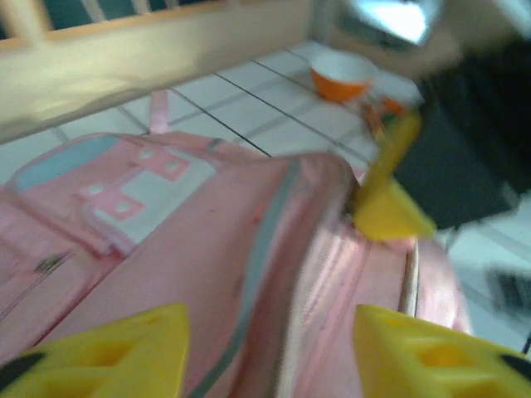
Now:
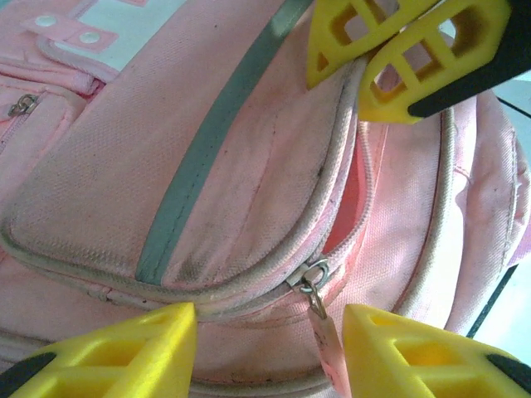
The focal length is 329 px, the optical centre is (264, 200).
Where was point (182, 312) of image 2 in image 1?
on the gripper
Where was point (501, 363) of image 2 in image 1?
on the gripper
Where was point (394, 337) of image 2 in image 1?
on the gripper
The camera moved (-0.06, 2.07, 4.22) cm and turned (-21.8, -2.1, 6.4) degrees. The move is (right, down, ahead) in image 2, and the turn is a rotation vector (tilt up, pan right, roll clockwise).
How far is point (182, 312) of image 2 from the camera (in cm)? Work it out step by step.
Match in image 1: it moves with the camera, so can't triangulate
Estimated depth: about 8.3 cm
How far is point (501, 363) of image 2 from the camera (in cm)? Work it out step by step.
Match in image 1: it moves with the camera, so can't triangulate
Estimated depth: about 6.2 cm
